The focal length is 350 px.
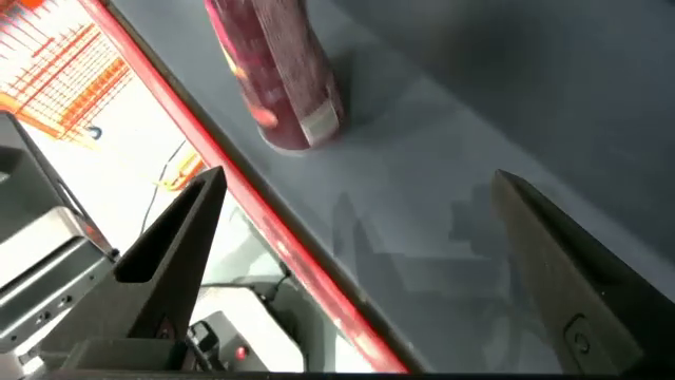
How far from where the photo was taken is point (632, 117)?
0.757ft

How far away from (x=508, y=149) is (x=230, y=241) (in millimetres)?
1199

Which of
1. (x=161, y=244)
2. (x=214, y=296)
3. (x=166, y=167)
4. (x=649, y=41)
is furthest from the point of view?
(x=166, y=167)

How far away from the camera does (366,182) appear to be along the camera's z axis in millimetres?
241

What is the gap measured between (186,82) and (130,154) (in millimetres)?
1428

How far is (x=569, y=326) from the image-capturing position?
8.2 centimetres

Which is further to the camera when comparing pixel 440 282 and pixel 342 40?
pixel 342 40

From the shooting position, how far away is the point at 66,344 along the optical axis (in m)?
0.062

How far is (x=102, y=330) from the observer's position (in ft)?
0.212

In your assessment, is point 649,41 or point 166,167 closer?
point 649,41

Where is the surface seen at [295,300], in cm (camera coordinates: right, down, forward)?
(-11.9, 33.0, 102.0)

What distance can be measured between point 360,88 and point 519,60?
0.120 m

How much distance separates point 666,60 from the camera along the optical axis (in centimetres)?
23.9

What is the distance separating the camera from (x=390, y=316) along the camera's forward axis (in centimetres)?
21.2

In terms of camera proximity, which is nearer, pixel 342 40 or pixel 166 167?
pixel 342 40

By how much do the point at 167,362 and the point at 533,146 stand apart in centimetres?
24.6

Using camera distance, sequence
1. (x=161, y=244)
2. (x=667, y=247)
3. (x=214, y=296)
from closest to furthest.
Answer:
1. (x=161, y=244)
2. (x=667, y=247)
3. (x=214, y=296)

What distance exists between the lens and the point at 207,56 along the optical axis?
28.8cm

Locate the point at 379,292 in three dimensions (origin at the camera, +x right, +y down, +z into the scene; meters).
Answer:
(0.027, 0.065, 0.217)

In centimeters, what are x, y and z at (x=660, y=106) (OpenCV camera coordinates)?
(21.9, -5.6, 23.0)

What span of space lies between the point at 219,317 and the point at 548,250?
41.07 inches

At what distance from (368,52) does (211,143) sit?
0.468ft

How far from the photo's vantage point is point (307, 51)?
0.188m
